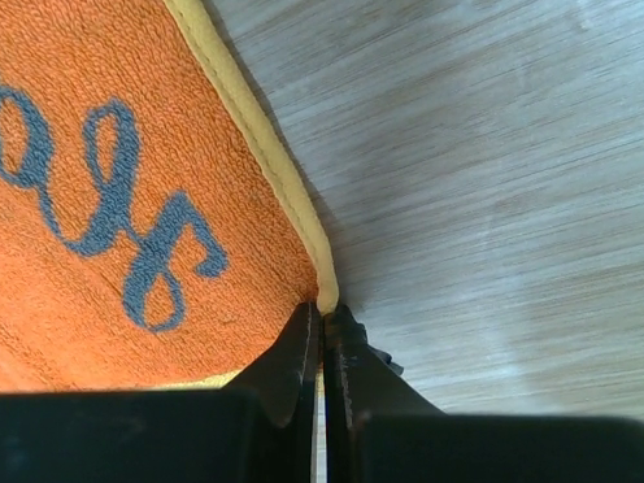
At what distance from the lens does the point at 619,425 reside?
0.033 meters

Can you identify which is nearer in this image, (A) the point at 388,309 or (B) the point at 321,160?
(B) the point at 321,160

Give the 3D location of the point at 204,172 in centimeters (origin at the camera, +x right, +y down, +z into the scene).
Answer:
(-2.9, -1.7, 12.5)

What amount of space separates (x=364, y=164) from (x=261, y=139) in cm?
2.4

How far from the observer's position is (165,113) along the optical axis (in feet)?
0.386

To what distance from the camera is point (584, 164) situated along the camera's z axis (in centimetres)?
10.7

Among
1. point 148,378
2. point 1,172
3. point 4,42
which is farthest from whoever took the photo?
point 148,378

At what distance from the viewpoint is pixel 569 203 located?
11.3 centimetres

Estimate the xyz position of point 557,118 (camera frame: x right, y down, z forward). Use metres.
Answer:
(0.048, -0.025, 0.103)

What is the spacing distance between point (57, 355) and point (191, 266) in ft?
0.245

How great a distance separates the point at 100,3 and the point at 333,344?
0.282 ft

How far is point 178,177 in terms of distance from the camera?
0.416 feet

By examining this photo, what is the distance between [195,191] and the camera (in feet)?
0.421

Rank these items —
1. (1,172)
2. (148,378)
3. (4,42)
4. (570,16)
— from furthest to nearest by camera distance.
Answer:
(148,378)
(1,172)
(4,42)
(570,16)

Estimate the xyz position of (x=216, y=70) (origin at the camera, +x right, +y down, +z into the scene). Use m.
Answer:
(-0.022, -0.036, 0.109)

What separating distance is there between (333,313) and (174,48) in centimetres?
7.3

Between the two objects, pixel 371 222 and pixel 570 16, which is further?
pixel 371 222

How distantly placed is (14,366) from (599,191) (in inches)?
7.88

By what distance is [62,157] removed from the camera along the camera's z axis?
130 millimetres

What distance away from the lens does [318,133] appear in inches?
4.55

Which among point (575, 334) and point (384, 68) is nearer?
point (384, 68)

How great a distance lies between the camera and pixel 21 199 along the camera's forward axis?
140mm

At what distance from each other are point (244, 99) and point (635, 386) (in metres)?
0.134
